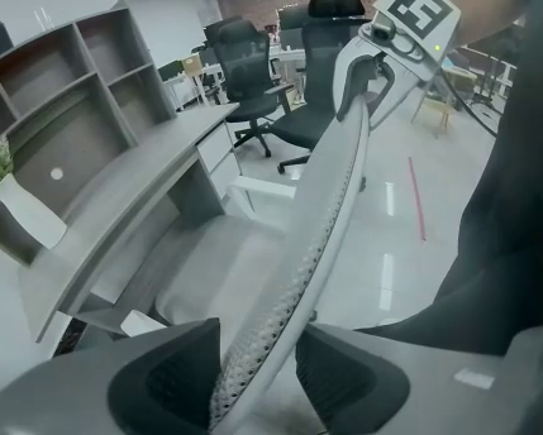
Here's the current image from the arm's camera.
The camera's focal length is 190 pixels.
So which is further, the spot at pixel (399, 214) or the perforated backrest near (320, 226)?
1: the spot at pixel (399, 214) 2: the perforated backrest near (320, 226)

1: the spot at pixel (399, 214)

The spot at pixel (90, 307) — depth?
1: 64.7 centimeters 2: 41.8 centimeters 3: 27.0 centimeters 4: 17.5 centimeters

2: 41.8 centimeters

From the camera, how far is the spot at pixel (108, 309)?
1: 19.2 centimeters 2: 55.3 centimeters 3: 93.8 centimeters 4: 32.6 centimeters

2: 55.3 centimeters

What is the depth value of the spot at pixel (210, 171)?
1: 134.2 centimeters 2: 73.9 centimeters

2: 73.9 centimeters

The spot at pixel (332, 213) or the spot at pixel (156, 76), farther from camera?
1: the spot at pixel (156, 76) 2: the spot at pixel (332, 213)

1: the spot at pixel (156, 76)

